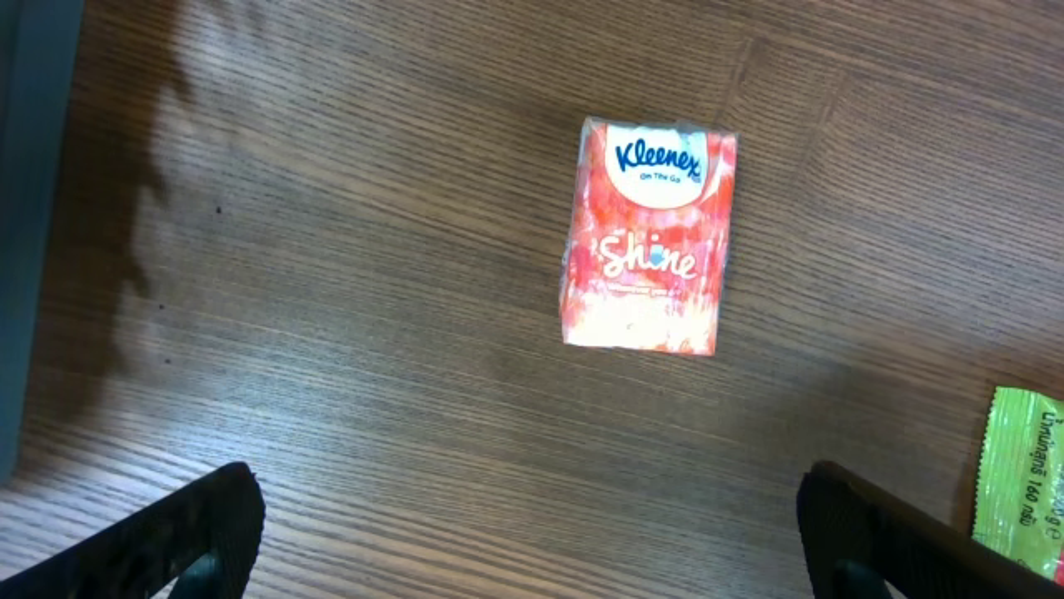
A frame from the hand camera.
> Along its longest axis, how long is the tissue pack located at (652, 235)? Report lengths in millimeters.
About 73 millimeters
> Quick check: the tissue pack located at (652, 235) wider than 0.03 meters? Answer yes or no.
Yes
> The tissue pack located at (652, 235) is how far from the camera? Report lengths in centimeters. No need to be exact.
About 17 centimeters
